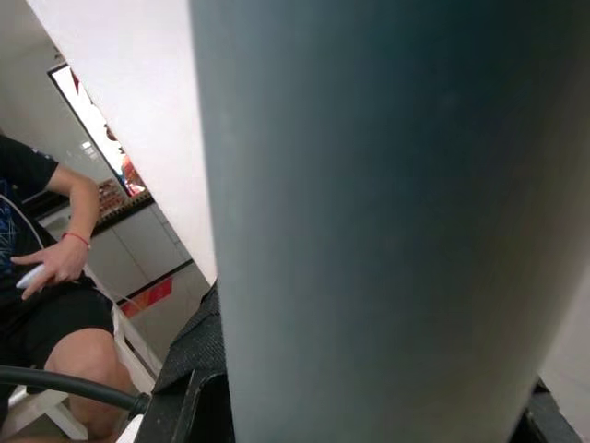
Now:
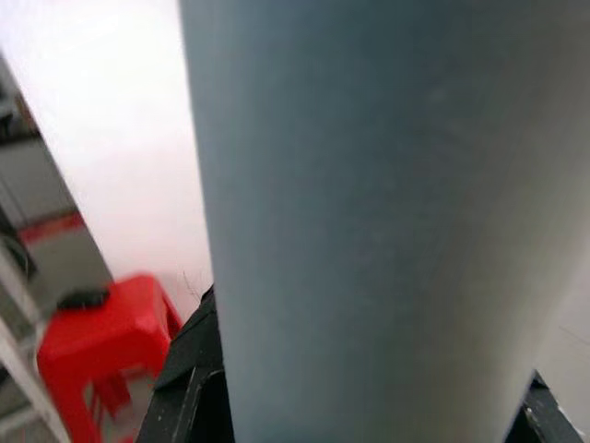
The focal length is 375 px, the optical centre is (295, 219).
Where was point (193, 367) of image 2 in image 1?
on the gripper
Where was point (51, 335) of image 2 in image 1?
hidden
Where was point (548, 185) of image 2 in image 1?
out of view
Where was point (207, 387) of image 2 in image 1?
on the gripper
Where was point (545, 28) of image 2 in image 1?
out of view
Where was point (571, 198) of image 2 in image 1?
out of view
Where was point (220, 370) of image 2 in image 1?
on the gripper
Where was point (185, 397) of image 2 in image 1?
on the gripper
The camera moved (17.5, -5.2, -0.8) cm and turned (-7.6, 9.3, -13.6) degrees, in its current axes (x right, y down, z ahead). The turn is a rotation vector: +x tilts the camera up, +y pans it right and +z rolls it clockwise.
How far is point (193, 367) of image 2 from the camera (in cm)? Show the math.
Same point in image 1: it moves with the camera, so can't triangulate
Estimated depth ≈ 6.5 cm
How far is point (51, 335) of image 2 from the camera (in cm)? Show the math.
Same point in image 1: hidden, so can't triangulate
Estimated depth ≈ 82.5 cm
